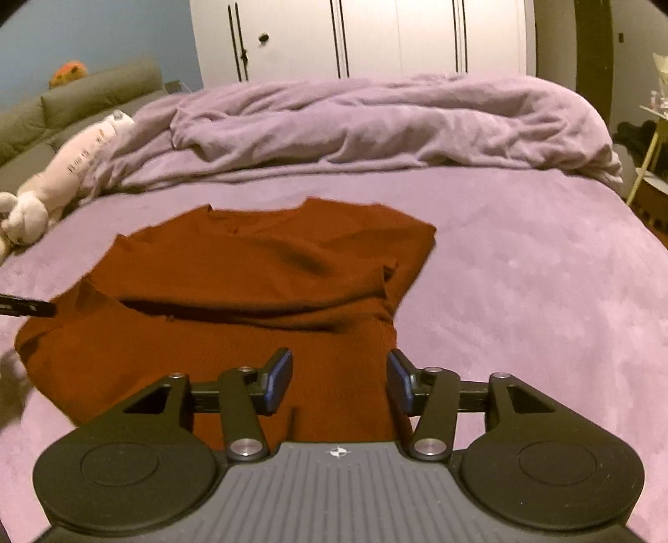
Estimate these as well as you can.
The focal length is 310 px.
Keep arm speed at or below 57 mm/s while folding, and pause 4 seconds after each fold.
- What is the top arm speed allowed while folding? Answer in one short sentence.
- The arm may move at up to 57 mm/s.
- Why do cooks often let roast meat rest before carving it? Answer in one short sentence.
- Resting helps the meat keep more of its juices when it is cut.
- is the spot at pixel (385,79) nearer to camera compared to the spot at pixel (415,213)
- No
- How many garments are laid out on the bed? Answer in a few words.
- Just one
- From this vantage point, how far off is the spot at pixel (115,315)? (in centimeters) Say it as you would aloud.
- Twenty-eight centimetres
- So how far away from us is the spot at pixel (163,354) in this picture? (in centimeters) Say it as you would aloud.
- Twenty-four centimetres
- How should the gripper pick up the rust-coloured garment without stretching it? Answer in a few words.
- Gently, by a folded edge
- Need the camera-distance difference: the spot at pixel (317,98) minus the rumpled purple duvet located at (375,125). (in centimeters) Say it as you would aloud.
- Twenty-eight centimetres
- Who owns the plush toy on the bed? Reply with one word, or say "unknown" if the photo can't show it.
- Unknown
